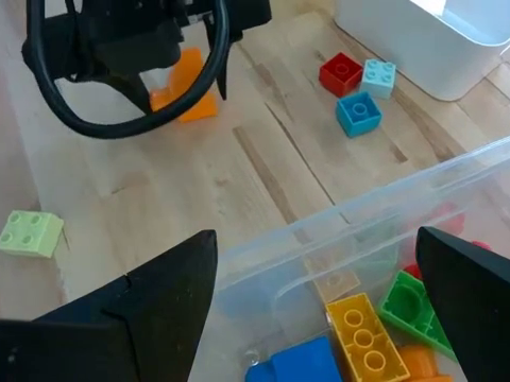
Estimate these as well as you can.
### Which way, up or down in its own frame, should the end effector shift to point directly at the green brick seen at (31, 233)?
Down

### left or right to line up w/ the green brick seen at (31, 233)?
Left

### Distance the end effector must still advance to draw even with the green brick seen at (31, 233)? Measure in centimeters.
Approx. 13.8 centimeters

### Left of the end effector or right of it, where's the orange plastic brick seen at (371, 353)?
Right

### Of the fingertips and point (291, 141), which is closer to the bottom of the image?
The fingertips

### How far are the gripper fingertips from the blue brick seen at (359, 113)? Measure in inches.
Approx. 9.7 inches

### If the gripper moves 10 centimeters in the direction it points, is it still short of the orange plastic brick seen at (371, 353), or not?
No

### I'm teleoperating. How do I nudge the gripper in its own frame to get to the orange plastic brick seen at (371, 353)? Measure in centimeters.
4.0 centimeters right, 12.2 centimeters down and 7.5 centimeters forward

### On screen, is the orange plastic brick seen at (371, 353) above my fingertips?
No

